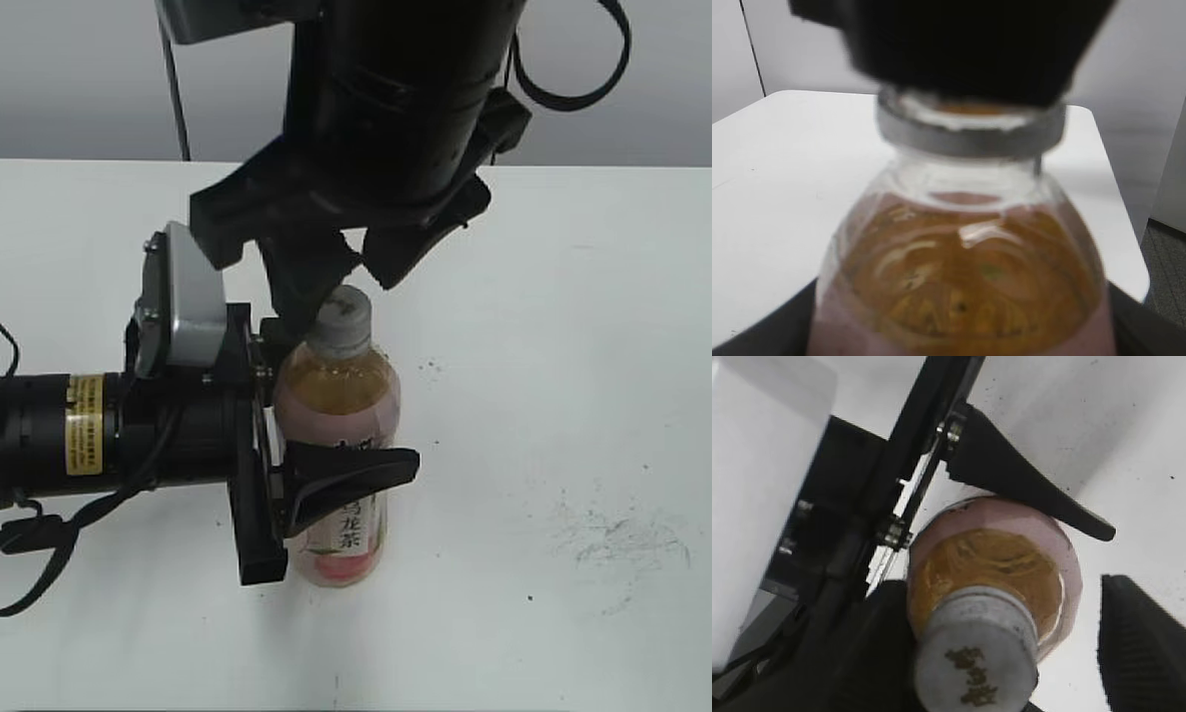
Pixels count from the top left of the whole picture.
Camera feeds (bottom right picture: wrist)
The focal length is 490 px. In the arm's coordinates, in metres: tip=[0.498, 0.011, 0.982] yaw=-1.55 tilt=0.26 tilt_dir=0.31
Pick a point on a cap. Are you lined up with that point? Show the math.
Cap: at (975, 666)
Spot straight below the gripper: (1005, 615)
Error right in the image ≈ -0.007 m
Error up in the image ≈ -0.009 m
Image right, in the arm's axes = (cos(yaw), sin(yaw)) = (cos(-1.55), sin(-1.55)) = (0.021, -1.000)
Image up, in the arm's axes = (-sin(yaw), cos(yaw)) = (1.000, 0.021)
Move = error right × image right + error up × image up = -0.007 × (0.021, -1.000) + (-0.009) × (1.000, 0.021) = (-0.009, 0.007) m
Goal = tip + move = (0.498, 0.011) + (-0.009, 0.007) = (0.489, 0.018) m
Length of the move = √((-0.009)² + 0.007²) = 0.011 m
Lined up (within 0.02 m)? 0.011 < 0.02, so yes
